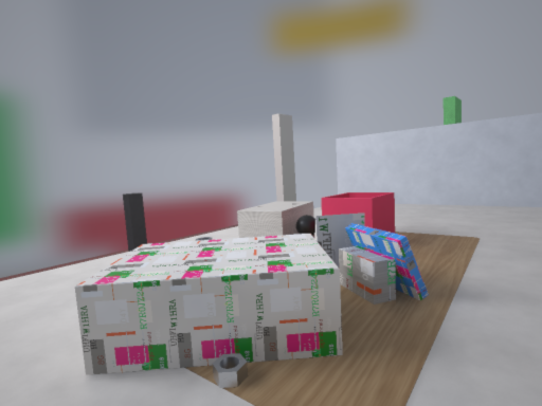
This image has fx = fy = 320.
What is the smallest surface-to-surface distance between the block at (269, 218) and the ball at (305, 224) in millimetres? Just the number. 10
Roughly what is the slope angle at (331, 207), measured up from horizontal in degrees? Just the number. 90
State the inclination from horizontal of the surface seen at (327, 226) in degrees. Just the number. 90
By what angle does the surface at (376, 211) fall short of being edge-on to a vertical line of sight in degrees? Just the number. 0
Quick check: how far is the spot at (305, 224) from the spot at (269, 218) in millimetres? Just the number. 90
